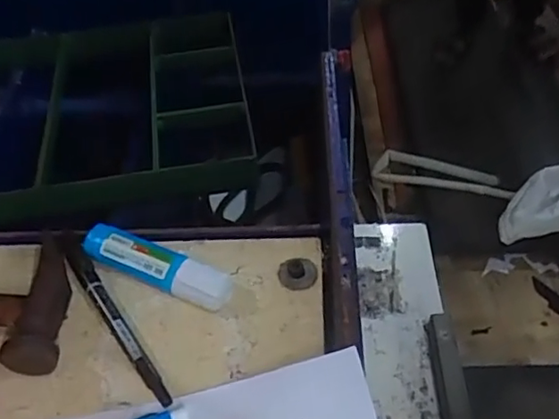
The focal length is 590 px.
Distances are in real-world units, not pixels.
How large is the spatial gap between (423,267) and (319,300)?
0.462 metres

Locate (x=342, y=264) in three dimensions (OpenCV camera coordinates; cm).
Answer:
(3.7, 3.3, 34.8)

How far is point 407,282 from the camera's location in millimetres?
759

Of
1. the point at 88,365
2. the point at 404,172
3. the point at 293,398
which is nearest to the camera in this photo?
the point at 293,398

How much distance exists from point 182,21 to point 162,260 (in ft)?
0.930

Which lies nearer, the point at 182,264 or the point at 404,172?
the point at 182,264

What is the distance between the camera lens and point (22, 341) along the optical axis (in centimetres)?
30.7

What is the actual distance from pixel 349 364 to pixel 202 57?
0.311m

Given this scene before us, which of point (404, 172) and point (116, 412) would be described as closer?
point (116, 412)

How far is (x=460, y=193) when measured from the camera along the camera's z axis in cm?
205.3

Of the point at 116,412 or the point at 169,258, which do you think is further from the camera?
the point at 169,258

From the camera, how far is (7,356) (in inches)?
12.10

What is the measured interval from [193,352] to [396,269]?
19.36 inches

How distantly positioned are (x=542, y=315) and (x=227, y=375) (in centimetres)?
186.1

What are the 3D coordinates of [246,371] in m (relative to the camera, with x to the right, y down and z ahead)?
(-0.018, 0.087, 0.315)

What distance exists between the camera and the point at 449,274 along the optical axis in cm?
198.9

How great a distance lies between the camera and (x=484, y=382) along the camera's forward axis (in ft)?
5.125

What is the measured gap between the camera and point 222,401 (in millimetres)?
301

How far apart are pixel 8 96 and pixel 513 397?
144.9 centimetres

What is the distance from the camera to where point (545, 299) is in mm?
1959

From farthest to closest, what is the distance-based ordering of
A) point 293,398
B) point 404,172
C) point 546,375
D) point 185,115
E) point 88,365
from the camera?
point 404,172 → point 546,375 → point 185,115 → point 88,365 → point 293,398

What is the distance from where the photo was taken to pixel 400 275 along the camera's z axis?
76.6cm

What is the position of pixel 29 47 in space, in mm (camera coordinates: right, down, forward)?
(-231, -150, 542)
